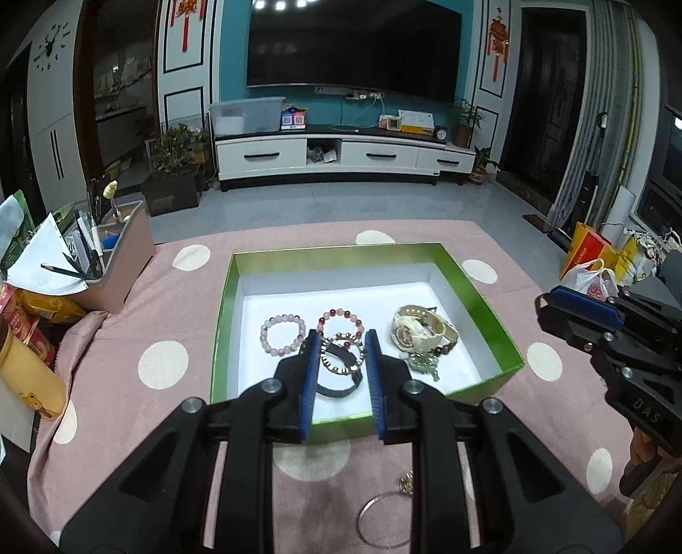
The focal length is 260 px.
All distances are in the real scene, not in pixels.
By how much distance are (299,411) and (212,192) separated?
74.79 inches

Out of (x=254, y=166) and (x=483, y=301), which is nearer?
(x=483, y=301)

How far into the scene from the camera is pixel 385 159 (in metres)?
1.774

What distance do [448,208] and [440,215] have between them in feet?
0.541

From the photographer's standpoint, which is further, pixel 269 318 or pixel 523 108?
pixel 523 108

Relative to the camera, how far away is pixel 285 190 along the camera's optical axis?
1.692 metres

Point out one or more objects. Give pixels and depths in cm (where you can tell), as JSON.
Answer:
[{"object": "small gold charm", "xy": [405, 484], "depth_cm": 16.7}, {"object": "red-and-pink beaded bracelet", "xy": [341, 318]}, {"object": "pink desk organizer bin", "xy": [124, 252], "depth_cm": 30.0}, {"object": "black wristwatch", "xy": [341, 385], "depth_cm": 25.2}, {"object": "green jade pendant", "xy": [423, 365], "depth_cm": 26.8}, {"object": "thin silver hoop bangle", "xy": [381, 520]}]

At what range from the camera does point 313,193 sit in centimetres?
167.8

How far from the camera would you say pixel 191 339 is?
27.6 centimetres

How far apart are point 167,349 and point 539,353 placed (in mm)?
500

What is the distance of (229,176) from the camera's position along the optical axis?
157.8cm

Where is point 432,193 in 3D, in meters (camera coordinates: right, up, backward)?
(0.718, 0.601, -1.897)

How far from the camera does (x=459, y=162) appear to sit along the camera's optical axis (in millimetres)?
1926

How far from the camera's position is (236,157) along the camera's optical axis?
150.3cm

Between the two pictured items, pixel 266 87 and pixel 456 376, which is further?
pixel 266 87

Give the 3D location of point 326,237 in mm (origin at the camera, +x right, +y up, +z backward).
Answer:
(-25, 59, -465)

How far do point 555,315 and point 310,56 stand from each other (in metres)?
2.015

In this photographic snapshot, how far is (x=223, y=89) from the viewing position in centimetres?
142.4
